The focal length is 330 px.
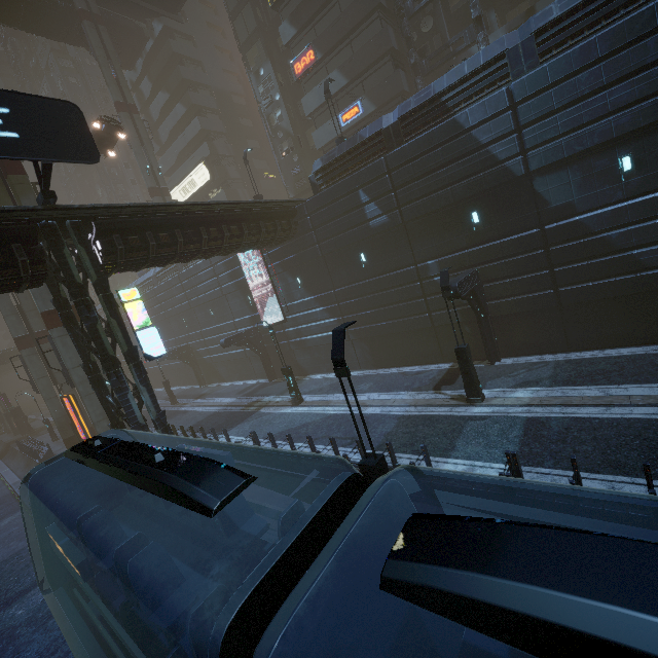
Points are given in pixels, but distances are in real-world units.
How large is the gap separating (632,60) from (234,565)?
18.7m

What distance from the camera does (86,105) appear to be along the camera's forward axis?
5788 centimetres

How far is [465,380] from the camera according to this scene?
13.6 metres

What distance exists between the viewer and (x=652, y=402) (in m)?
10.2

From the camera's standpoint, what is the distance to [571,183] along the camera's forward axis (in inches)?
532

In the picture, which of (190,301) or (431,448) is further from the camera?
(190,301)

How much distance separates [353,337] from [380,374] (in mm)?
3212

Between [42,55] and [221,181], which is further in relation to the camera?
[42,55]

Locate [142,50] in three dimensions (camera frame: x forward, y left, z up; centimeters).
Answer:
(4097, 2324, 3463)

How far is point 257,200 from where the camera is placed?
18266 millimetres

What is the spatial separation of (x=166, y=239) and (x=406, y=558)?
16249mm

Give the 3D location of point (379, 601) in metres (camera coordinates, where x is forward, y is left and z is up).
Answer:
(2.81, -0.44, -2.34)

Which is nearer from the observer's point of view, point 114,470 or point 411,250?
point 114,470

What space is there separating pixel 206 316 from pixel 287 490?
24.3 m

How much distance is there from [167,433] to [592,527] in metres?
14.5

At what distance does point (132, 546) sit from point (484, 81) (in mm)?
19339

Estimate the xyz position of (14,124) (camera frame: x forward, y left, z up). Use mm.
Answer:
(9688, 9249, 6009)

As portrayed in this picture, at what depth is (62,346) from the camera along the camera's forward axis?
19469 millimetres

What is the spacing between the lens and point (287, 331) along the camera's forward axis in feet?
85.5

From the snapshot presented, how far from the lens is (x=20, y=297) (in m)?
26.5

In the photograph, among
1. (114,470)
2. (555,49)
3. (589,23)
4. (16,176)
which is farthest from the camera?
(16,176)

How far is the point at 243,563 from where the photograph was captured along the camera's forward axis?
16.0ft

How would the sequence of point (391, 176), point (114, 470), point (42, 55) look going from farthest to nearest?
point (42, 55)
point (391, 176)
point (114, 470)
